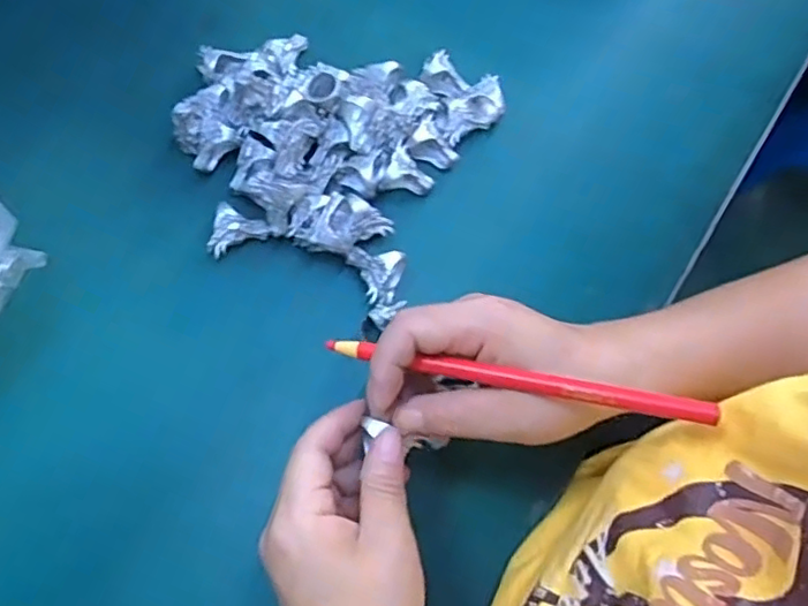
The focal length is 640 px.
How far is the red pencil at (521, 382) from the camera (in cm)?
28.8
